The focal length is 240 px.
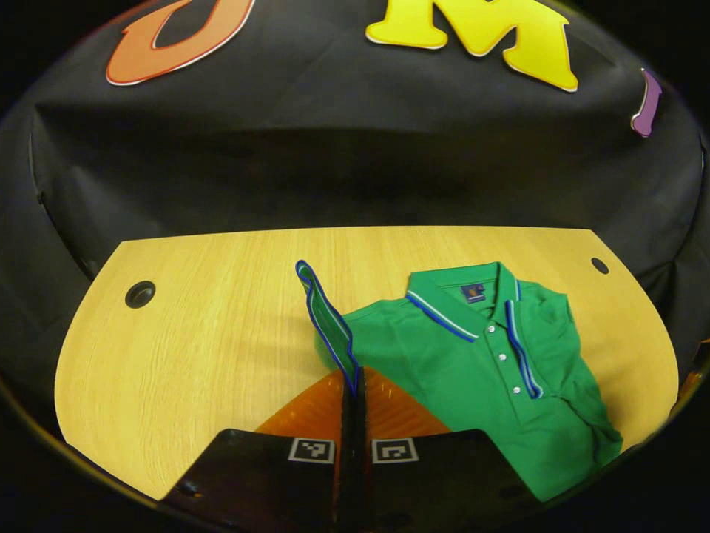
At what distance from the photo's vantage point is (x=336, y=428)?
67 millimetres

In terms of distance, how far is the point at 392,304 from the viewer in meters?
0.214

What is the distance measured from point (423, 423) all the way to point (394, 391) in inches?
1.18

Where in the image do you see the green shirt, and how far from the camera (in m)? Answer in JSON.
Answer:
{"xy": [476, 370], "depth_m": 0.160}

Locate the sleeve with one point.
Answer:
(327, 320)

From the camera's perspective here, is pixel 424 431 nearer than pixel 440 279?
Yes

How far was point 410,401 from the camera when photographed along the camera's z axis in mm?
88

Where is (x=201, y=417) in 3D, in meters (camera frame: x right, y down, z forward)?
(-0.140, 0.155, 0.138)

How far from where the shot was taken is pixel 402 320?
20.0 centimetres

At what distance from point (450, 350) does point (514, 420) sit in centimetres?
9.9

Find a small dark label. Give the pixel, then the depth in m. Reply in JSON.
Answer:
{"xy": [473, 292], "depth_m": 0.223}

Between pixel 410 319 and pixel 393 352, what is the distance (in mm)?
40

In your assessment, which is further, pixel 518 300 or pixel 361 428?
pixel 518 300

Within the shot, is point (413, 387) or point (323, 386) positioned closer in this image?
point (323, 386)

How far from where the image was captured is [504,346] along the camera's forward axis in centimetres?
17.5

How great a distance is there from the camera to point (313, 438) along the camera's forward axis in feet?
0.195

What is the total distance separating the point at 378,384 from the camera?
0.107 metres

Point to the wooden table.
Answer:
[203,348]

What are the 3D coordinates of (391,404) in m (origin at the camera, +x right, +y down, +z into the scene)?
(0.016, 0.069, 0.087)

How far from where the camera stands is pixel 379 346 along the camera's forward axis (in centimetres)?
18.0

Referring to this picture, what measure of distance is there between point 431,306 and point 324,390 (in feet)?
0.467
